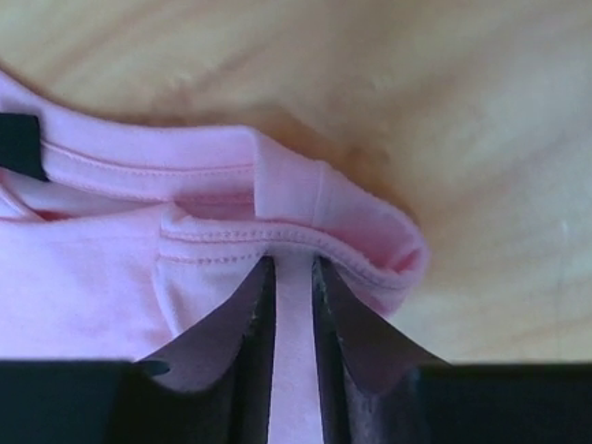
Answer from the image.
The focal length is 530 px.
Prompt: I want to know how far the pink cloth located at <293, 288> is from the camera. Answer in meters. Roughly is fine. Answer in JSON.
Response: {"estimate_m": 0.15}

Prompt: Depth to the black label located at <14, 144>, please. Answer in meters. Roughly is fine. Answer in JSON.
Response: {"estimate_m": 0.16}

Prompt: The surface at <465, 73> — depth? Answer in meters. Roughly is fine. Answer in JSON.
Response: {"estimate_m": 0.13}

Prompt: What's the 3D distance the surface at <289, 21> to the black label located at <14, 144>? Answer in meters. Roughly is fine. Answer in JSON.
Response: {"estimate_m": 0.09}

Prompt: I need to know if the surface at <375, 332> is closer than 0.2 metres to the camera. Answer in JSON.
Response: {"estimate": true}

